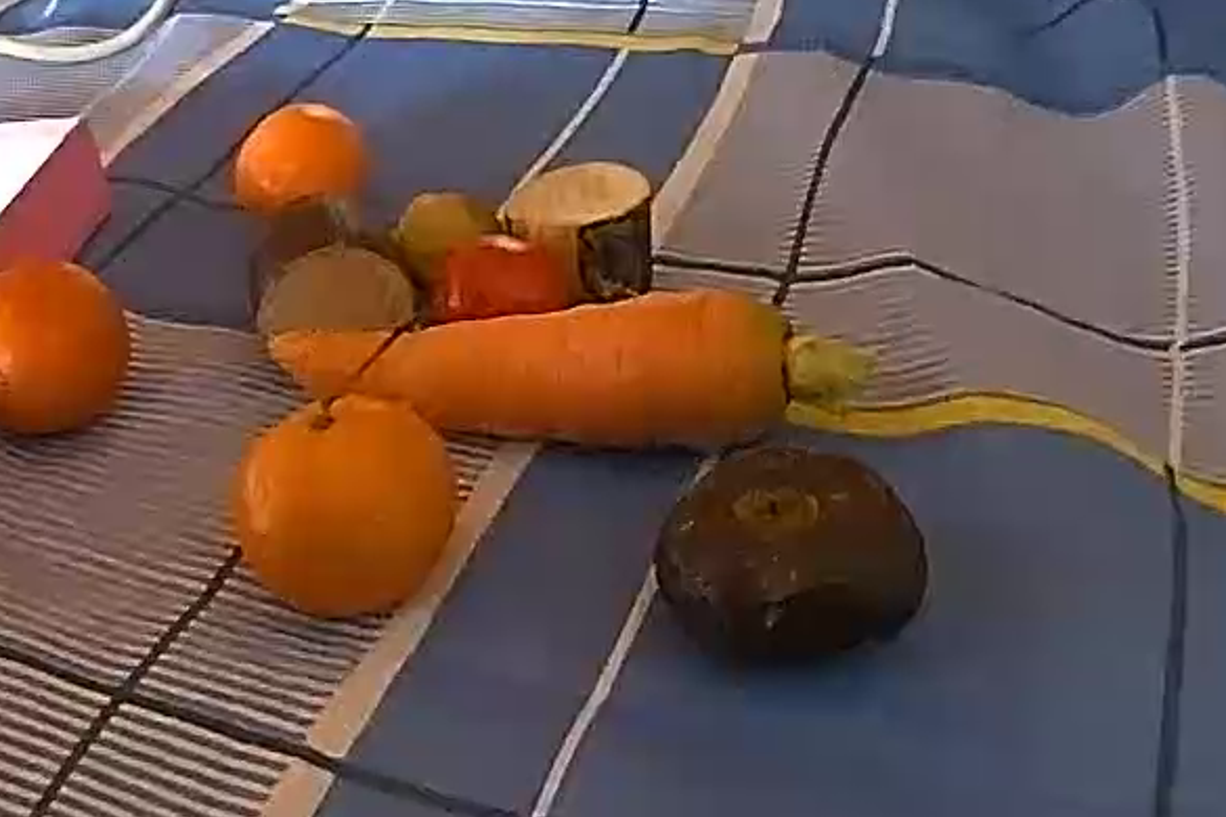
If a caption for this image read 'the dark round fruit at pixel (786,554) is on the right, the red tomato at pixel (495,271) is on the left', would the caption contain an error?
no
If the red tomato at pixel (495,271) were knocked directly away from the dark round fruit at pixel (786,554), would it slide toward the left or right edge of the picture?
left
